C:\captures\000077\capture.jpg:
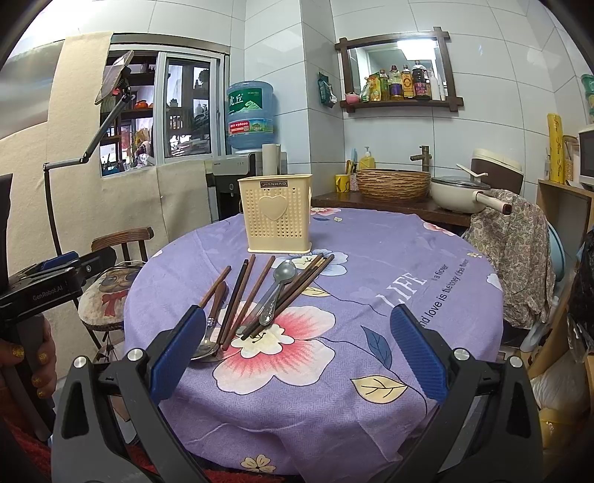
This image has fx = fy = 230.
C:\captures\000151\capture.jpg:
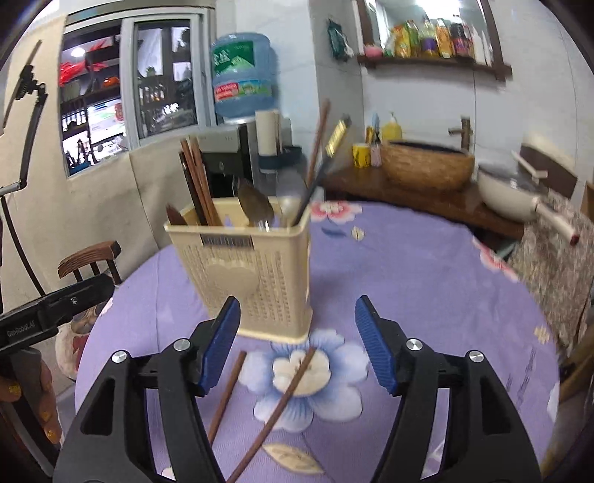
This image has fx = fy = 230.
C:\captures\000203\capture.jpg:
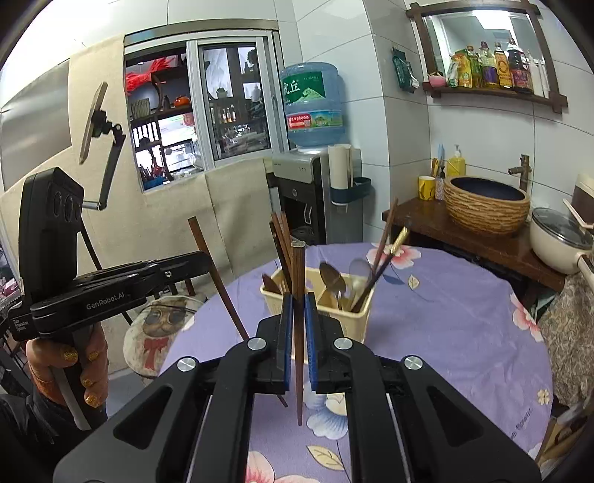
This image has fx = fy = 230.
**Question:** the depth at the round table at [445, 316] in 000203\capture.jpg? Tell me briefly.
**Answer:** Somewhere near 368 millimeters.

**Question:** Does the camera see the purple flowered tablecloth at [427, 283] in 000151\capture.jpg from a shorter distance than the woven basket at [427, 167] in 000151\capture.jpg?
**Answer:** Yes

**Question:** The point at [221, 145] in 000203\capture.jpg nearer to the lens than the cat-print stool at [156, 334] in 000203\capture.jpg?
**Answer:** No

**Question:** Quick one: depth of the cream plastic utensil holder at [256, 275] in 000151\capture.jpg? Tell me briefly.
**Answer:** Looks like 206 millimeters.

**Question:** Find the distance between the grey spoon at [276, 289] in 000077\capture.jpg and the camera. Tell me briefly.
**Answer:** Depth: 328 millimeters.

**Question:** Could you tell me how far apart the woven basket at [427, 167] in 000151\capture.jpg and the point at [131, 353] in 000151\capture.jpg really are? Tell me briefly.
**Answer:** Close to 839 millimeters.

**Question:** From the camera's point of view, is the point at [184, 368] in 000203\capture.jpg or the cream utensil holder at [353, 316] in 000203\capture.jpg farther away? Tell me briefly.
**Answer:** I think the cream utensil holder at [353, 316] in 000203\capture.jpg.

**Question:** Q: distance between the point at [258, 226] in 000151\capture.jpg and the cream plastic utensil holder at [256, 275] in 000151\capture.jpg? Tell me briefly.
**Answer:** That's roughly 59 millimeters.

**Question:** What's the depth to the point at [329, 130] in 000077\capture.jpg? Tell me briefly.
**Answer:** Roughly 1250 millimeters.

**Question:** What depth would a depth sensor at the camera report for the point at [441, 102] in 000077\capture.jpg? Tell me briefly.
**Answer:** 883 millimeters from the camera.

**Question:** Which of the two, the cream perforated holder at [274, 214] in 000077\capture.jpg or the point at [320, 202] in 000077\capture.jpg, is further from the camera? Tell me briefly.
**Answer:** It's the point at [320, 202] in 000077\capture.jpg.

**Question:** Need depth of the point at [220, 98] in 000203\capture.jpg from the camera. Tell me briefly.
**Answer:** About 954 millimeters.

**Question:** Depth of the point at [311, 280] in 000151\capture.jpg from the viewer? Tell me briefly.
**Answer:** The point at [311, 280] in 000151\capture.jpg sits about 356 millimeters away.

